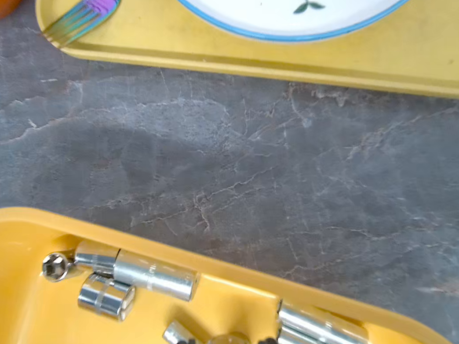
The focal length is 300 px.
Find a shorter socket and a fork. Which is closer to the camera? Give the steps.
Shorter socket: pixel (106, 296), depth: about 16.4 cm
Fork: pixel (97, 5), depth: about 20.0 cm
Depths: 16.4 < 20.0
Answer: shorter socket
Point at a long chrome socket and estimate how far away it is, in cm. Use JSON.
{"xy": [334, 331], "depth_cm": 15.5}
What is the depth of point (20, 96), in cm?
20.5
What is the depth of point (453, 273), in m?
0.169
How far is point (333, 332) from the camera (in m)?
0.155
